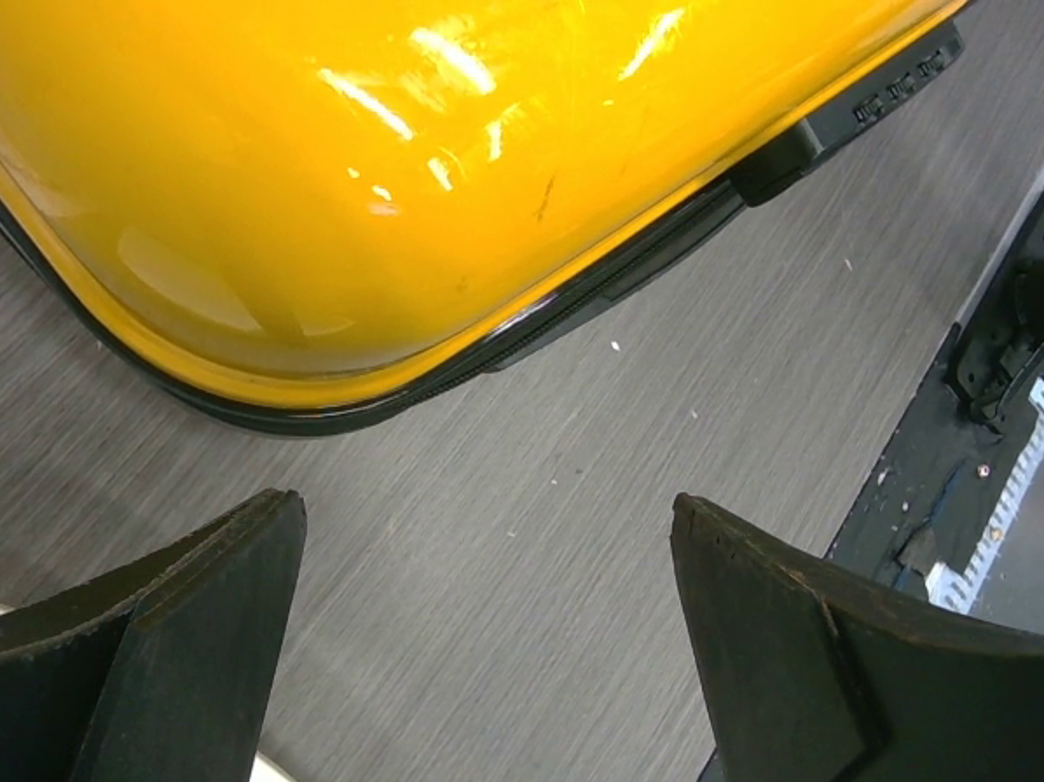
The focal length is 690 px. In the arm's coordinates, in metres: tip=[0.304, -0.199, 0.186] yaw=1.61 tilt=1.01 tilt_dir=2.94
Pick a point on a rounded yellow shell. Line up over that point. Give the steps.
Rounded yellow shell: at (379, 175)
Spot straight below the gripper: (353, 495)
Offset right in the image ≈ -0.033 m, after correcting for the viewing angle (in raw pixels, the point is right of the landing spot)
Offset up in the image ≈ 0.049 m
Image right, in the arm's axes = (cos(yaw), sin(yaw)) = (cos(1.61), sin(1.61)) = (-0.039, 0.999)
Image up, in the arm's axes = (-sin(yaw), cos(yaw)) = (-0.999, -0.039)
Move = offset right × image right + offset up × image up = -0.033 × (-0.039, 0.999) + 0.049 × (-0.999, -0.039) = (-0.048, -0.035) m
Target = tip + move = (0.304, -0.199) + (-0.048, -0.035) = (0.256, -0.234) m
Length of the move = √((-0.048)² + (-0.035)²) = 0.059 m
Lined up before the move (within 0.02 m)? 0.059 ≥ 0.02, so no
